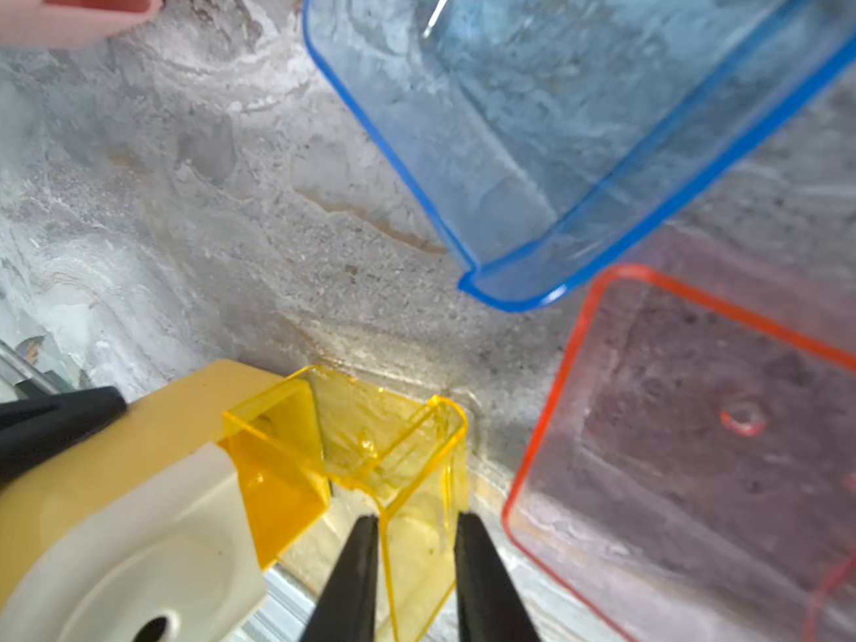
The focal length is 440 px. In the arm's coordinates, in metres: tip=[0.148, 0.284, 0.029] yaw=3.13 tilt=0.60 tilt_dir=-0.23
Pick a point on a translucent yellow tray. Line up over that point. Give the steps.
Translucent yellow tray: at (324, 431)
Going straight down, the gripper lands at: (430, 534)
Gap right in the picture ≈ -0.045 m
Gap up in the picture ≈ -0.001 m
Picture right, in the arm's axes = (cos(yaw), sin(yaw)) = (cos(3.13), sin(3.13)) = (-1.000, 0.012)
Picture up, in the arm's axes = (-sin(yaw), cos(yaw)) = (-0.012, -1.000)
Move = gap right × picture right + gap up × picture up = -0.045 × (-1.000, 0.012) + (-0.001) × (-0.012, -1.000) = (0.045, 0.000) m
New position = tip + move = (0.148, 0.284) + (0.045, 0.000) = (0.193, 0.284) m
Length of the move = √(0.045² + 0.000²) = 0.045 m
Already lined up (within 0.02 m)? 0.045 ≥ 0.02, so no
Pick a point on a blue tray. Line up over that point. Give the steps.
Blue tray: at (561, 56)
Going straight down, the gripper lands at: (430, 534)
Gap right in the picture ≈ 0.013 m
Gap up in the picture ≈ 0.090 m
Picture right, in the arm's axes = (cos(yaw), sin(yaw)) = (cos(3.13), sin(3.13)) = (-1.000, 0.012)
Picture up, in the arm's axes = (-sin(yaw), cos(yaw)) = (-0.012, -1.000)
Move = gap right × picture right + gap up × picture up = 0.013 × (-1.000, 0.012) + 0.090 × (-0.012, -1.000) = (-0.014, -0.090) m
New position = tip + move = (0.148, 0.284) + (-0.014, -0.090) = (0.134, 0.194) m
Length of the move = √((-0.014)² + (-0.090)²) = 0.091 m
Already lined up (within 0.02 m)? 0.091 ≥ 0.02, so no
